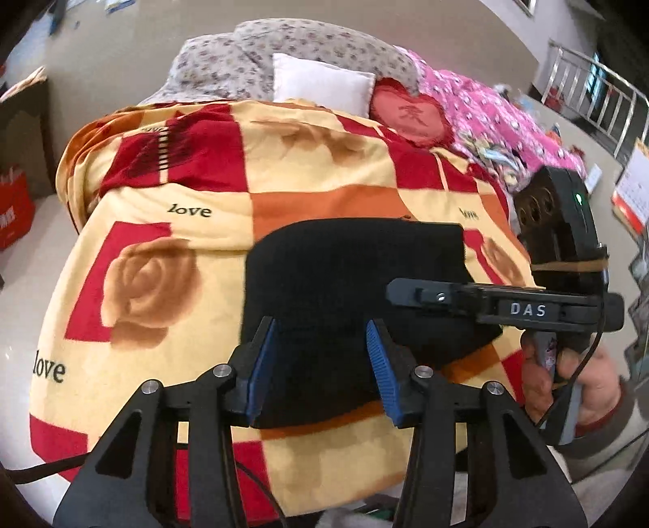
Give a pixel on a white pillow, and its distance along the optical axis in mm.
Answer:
[320, 81], 713 mm

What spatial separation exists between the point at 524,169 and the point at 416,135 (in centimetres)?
50.5

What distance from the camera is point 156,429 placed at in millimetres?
49

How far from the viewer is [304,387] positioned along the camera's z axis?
5.71 inches

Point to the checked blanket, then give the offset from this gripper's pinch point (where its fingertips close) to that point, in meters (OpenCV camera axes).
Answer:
(162, 252), offset (-0.159, -0.049, 0.085)

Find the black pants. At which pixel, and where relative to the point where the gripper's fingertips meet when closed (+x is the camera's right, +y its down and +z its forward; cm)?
[349, 292], offset (1.9, -1.7, 4.0)

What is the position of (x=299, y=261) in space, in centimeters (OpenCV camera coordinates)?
(-1.5, -0.3, 17.3)

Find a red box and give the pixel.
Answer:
[13,211]

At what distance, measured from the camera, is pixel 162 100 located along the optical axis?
1.990ft

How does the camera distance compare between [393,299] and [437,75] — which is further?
[437,75]

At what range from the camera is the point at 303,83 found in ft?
2.287

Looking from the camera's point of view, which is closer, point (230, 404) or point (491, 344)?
point (230, 404)

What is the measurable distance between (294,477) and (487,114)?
1499 mm

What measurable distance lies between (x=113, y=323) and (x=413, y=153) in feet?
1.714

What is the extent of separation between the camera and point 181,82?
0.649 m

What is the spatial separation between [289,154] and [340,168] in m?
0.085

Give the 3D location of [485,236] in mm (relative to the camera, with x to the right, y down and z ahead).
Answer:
(325, -58, 415)

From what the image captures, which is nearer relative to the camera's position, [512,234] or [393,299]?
[393,299]

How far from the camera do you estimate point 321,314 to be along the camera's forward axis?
0.162 m

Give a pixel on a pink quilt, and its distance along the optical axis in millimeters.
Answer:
[495,118], 867 millimeters

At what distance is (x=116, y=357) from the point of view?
13.9 centimetres

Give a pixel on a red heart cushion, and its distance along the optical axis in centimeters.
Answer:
[410,118], 84.8 centimeters

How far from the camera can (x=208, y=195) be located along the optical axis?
0.284 meters
